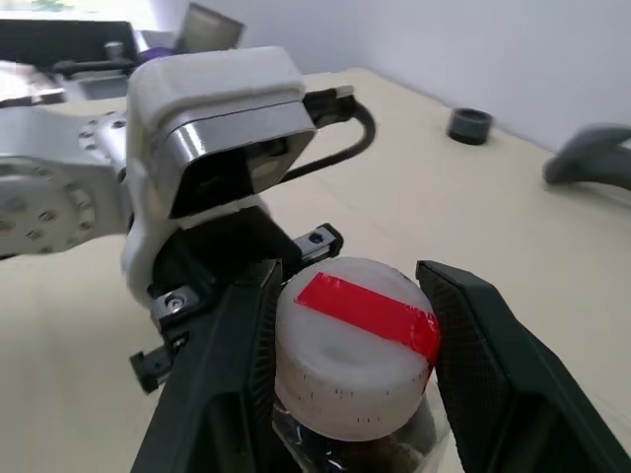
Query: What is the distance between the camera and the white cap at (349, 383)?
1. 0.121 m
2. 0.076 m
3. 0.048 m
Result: 2
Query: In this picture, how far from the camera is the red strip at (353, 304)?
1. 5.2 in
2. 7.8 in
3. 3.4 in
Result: 3
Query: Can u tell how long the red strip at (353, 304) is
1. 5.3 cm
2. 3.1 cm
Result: 2
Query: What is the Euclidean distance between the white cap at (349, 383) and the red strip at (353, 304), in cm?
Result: 1.7 cm.
